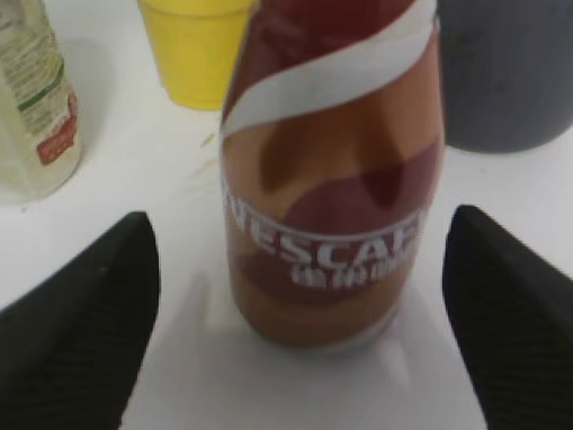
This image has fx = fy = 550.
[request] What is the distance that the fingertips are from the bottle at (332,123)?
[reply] 3.3 cm.
